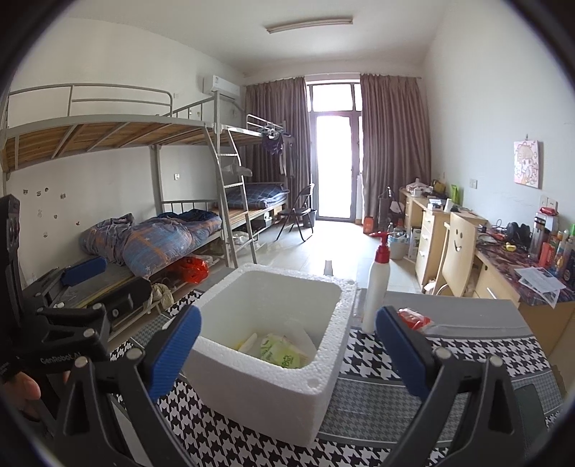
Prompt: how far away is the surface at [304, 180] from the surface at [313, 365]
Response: 3.80 m

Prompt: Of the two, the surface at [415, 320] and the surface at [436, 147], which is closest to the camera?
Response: The surface at [415, 320]

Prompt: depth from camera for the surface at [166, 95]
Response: 2.03 m

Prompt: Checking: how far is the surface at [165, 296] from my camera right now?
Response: 1.55 m

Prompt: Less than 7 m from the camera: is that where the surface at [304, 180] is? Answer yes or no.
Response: Yes

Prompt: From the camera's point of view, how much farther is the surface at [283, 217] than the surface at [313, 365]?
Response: 3.58 m

